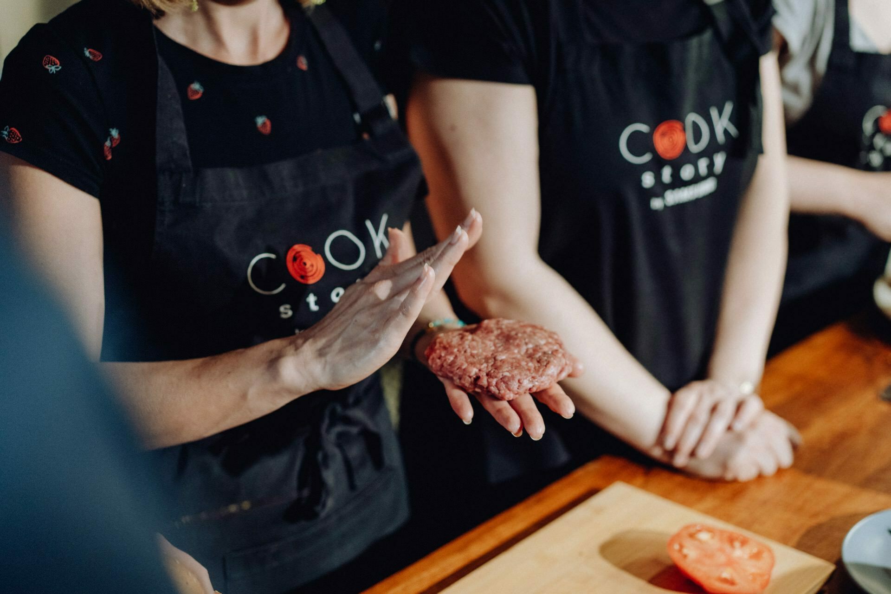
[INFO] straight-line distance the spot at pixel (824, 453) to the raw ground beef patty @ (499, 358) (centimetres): 42.3
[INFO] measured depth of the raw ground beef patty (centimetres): 77.5
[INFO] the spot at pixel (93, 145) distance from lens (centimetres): 76.7
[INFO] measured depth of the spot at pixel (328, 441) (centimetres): 94.3
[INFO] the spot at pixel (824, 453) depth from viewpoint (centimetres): 98.6
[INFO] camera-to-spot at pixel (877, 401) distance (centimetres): 107.5
